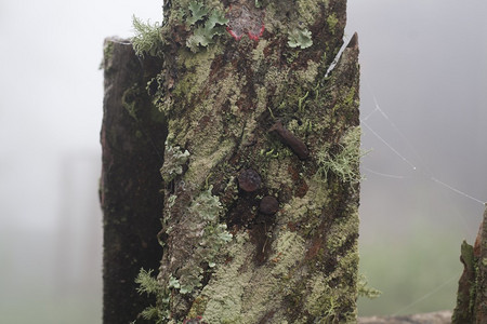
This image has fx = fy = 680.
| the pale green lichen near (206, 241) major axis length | 6 centimetres |
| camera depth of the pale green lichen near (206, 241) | 38 centimetres |
